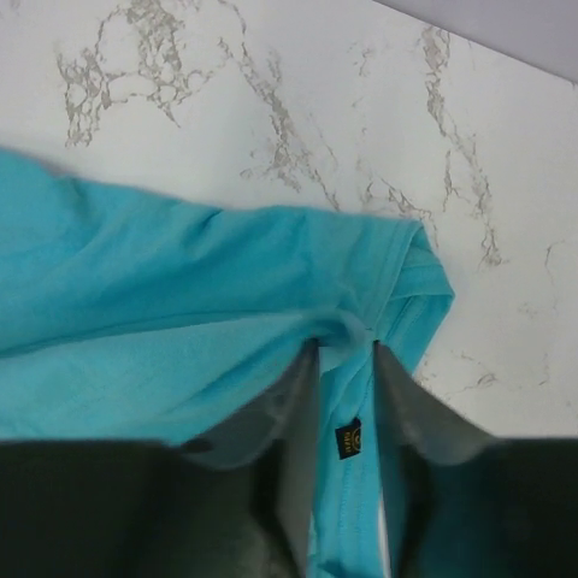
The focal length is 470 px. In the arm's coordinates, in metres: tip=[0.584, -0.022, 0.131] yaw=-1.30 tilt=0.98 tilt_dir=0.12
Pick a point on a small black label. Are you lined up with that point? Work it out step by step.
Small black label: at (347, 436)
Spot straight below the gripper: (302, 348)
Error right in the picture ≈ 0.022 m
Error up in the picture ≈ -0.045 m
Picture right, in the arm's axes = (cos(yaw), sin(yaw)) = (cos(-1.30), sin(-1.30)) = (0.267, -0.964)
Picture up, in the arm's axes = (-sin(yaw), cos(yaw)) = (0.964, 0.267)
Move = error right * picture right + error up * picture up = 0.022 * (0.267, -0.964) + (-0.045) * (0.964, 0.267) = (-0.038, -0.033) m
Goal = tip + move = (0.584, -0.022) + (-0.038, -0.033) = (0.546, -0.055) m
Length of the move = sqrt((-0.038)^2 + (-0.033)^2) = 0.050 m
Lined up (within 0.02 m)? 0.050 >= 0.02, so no
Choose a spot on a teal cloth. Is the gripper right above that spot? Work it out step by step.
Teal cloth: at (133, 313)
Spot straight below the gripper: (302, 348)
Error right in the picture ≈ -0.085 m
Error up in the picture ≈ 0.018 m
Picture right, in the arm's axes = (cos(yaw), sin(yaw)) = (cos(-1.30), sin(-1.30)) = (0.267, -0.964)
Picture up, in the arm's axes = (-sin(yaw), cos(yaw)) = (0.964, 0.267)
Move = error right * picture right + error up * picture up = -0.085 * (0.267, -0.964) + 0.018 * (0.964, 0.267) = (-0.005, 0.087) m
Goal = tip + move = (0.584, -0.022) + (-0.005, 0.087) = (0.579, 0.065) m
Length of the move = sqrt((-0.005)^2 + 0.087^2) = 0.087 m
Lined up (within 0.02 m)? 0.087 >= 0.02, so no
